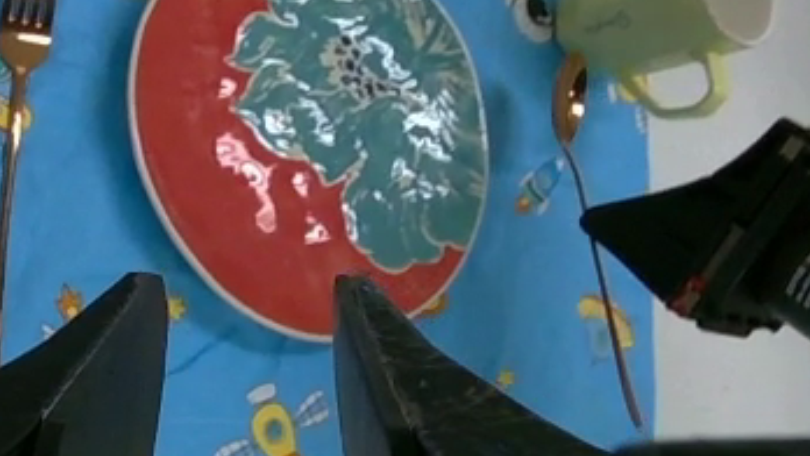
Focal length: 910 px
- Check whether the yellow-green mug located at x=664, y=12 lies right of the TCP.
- yes
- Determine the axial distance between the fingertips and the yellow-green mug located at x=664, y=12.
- ~32 centimeters
